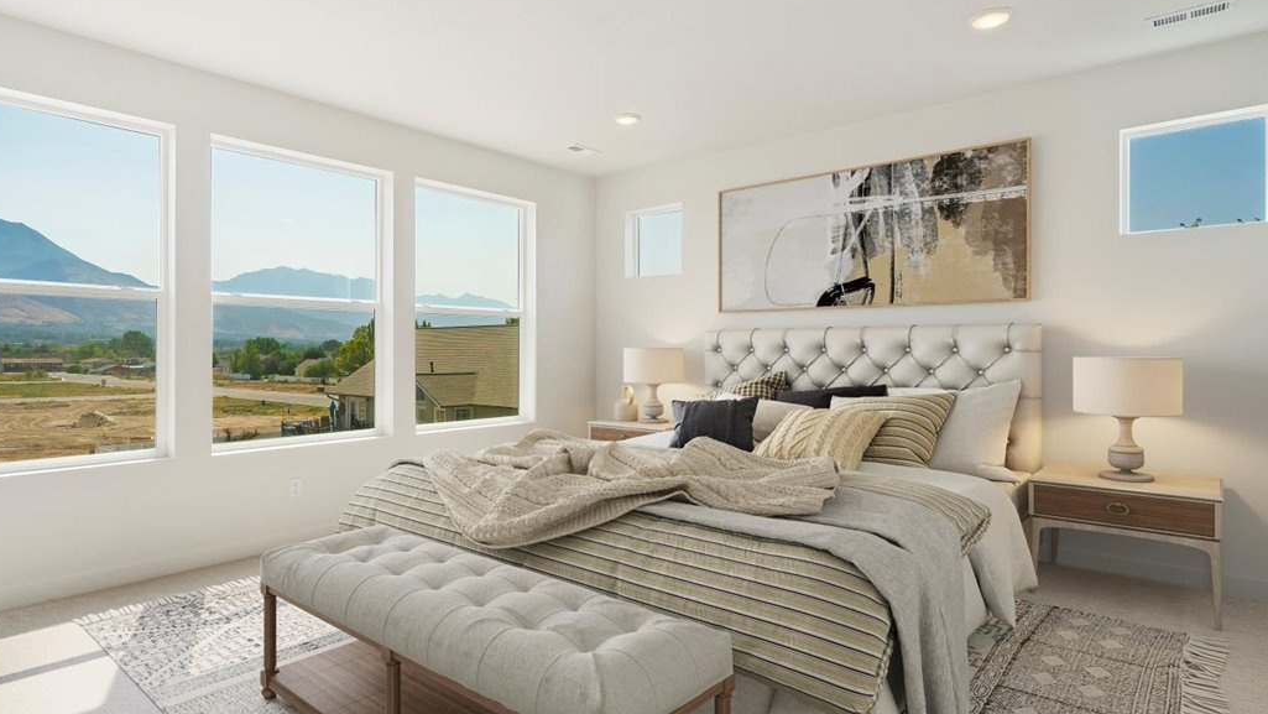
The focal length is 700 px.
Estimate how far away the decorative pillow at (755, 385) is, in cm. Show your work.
Endpoints: (731, 393), (787, 373)
Physical size ≈ 37.2 cm
Apparent size = √((787 - 731)² + (393 - 373)²) = 59 px
Distance from the camera = focal length × physical size / apparent size = 700 × 37.2 / 59 = 441.4 cm
